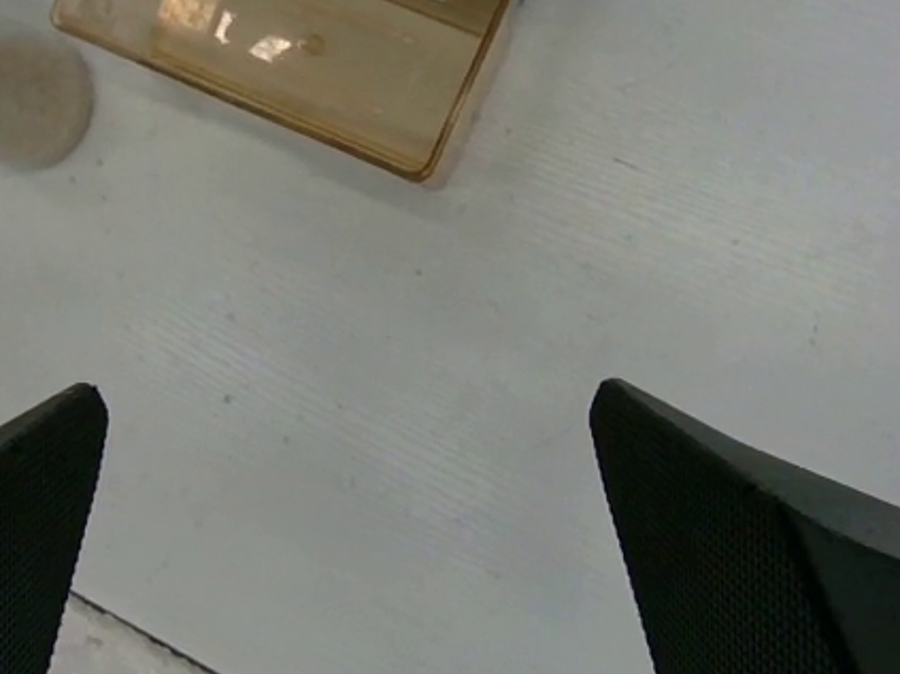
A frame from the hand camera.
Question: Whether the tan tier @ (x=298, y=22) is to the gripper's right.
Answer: no

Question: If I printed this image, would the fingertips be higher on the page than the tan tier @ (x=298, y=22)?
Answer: No.

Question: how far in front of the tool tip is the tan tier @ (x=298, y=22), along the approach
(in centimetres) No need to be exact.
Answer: Roughly 23 centimetres.

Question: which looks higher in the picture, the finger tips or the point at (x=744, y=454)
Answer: The finger tips.

